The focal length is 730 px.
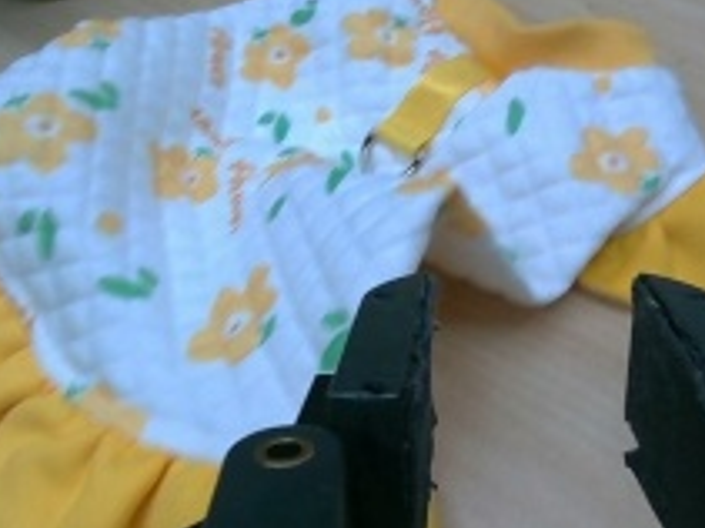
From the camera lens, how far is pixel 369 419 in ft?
0.242

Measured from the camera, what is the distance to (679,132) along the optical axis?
0.725 feet

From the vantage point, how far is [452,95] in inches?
9.98

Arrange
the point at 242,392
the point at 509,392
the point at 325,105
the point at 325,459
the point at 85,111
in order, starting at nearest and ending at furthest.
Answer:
the point at 325,459
the point at 242,392
the point at 509,392
the point at 85,111
the point at 325,105

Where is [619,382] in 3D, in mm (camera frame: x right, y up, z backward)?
(74, -33, -193)

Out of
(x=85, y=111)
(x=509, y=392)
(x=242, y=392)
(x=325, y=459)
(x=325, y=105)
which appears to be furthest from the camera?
(x=325, y=105)

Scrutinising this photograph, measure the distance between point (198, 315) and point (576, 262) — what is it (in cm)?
10.8

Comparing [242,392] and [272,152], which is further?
[272,152]

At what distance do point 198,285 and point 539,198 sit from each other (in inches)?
4.06

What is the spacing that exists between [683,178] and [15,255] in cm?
19.6

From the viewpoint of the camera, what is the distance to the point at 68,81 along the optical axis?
0.244 metres

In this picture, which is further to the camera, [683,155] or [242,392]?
[683,155]

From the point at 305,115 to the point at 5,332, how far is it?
118mm

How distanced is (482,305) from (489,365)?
0.022 metres

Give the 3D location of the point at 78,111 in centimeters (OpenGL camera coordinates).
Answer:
(-8.2, 4.6, -23.9)

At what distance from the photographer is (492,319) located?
8.46 inches

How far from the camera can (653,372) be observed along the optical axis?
0.282 feet

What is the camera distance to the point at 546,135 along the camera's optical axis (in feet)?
0.741

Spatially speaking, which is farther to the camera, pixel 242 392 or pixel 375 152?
pixel 375 152

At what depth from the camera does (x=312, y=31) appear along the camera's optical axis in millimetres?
287

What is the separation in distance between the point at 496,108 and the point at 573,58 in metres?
0.038

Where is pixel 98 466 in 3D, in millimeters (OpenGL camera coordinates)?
(-57, -47, -177)

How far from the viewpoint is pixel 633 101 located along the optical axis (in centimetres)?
23.0
